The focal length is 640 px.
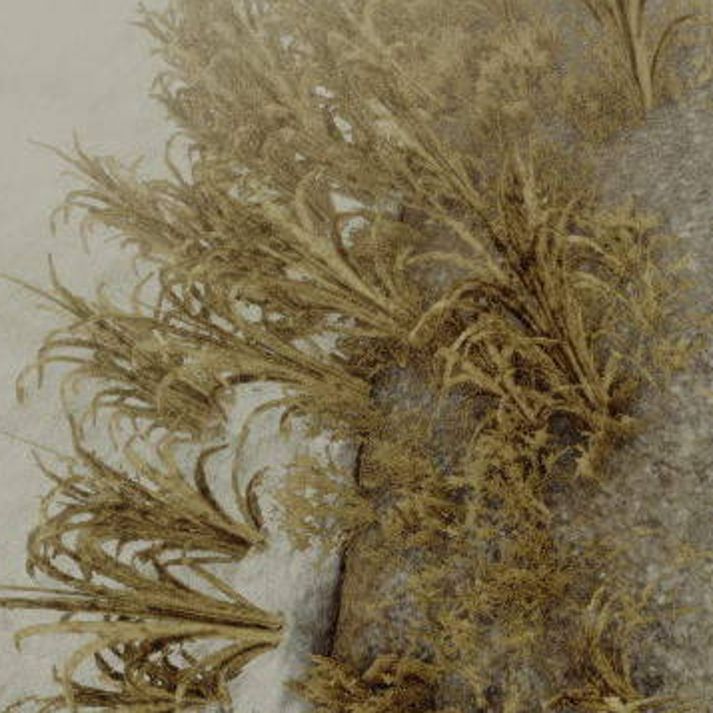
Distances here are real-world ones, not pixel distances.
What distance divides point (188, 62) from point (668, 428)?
5.30 m

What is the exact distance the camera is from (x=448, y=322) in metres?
2.59

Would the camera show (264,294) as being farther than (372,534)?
Yes

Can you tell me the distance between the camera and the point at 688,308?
3.30m

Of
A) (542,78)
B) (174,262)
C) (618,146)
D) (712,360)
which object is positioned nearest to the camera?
(712,360)

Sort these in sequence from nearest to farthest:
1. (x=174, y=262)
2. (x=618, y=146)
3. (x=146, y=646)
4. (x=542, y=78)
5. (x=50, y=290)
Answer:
1. (x=146, y=646)
2. (x=174, y=262)
3. (x=618, y=146)
4. (x=542, y=78)
5. (x=50, y=290)

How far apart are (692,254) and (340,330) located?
2.10 m

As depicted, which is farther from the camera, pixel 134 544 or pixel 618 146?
pixel 134 544

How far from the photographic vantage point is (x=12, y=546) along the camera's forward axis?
237 inches

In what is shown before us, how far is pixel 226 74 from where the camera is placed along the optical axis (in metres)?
6.19

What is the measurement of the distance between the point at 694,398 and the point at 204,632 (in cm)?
283

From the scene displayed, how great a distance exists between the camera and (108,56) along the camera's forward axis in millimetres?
11612

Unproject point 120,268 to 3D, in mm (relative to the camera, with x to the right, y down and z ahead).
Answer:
(-2629, -1049, 7517)

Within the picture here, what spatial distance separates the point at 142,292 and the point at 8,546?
8.49 ft

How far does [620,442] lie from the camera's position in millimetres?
3179

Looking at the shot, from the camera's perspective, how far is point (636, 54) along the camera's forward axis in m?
3.75

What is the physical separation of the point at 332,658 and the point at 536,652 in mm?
1192

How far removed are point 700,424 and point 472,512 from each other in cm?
121

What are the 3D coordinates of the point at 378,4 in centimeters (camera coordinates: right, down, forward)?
(19, -285, 488)

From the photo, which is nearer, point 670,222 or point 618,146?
point 670,222

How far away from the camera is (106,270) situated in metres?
7.65

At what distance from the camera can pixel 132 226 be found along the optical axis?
5820 mm

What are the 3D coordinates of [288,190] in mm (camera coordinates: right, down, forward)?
(-530, -1371, 5156)
